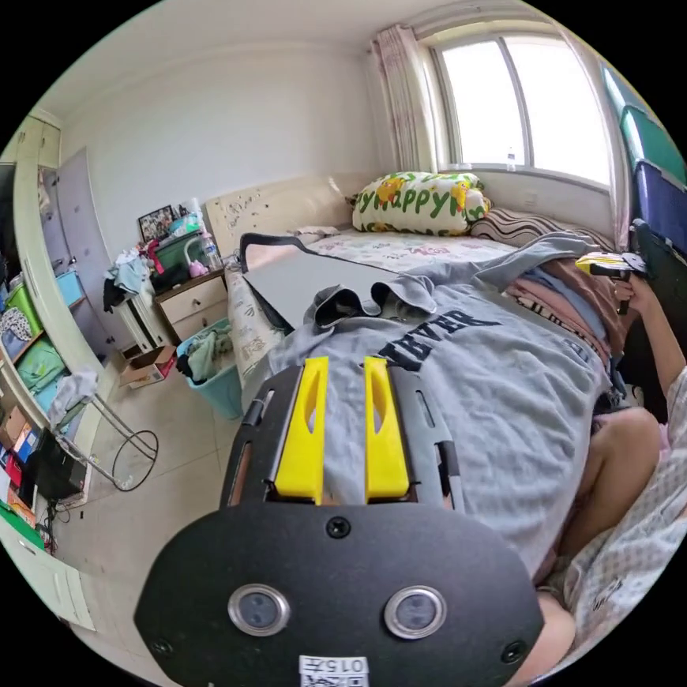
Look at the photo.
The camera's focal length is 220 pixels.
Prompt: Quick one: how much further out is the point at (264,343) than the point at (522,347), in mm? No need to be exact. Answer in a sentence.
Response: With the point at (522,347) set to zero depth, the point at (264,343) sits at 237 millimeters.

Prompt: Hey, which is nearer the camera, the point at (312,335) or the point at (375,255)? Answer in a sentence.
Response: Of the point at (375,255) and the point at (312,335), the one nearer the lens is the point at (312,335).

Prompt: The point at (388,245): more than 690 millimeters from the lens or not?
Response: Yes

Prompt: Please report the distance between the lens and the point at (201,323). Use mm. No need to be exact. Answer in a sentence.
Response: The depth of the point at (201,323) is 1498 millimeters.

